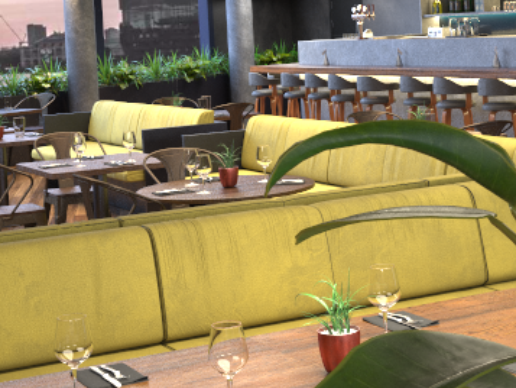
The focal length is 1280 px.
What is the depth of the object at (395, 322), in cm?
381.2
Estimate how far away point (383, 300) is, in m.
3.60
